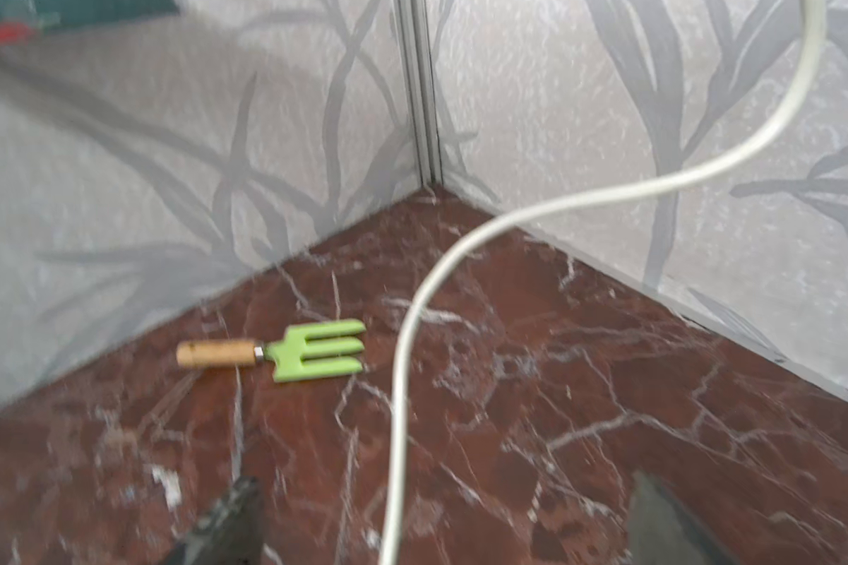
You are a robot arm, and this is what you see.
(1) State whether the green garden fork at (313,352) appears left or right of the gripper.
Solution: Left
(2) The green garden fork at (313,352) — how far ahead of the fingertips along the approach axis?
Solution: About 32.9 cm
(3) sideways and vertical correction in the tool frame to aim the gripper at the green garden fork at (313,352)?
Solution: 13.9 cm left, 24.9 cm down
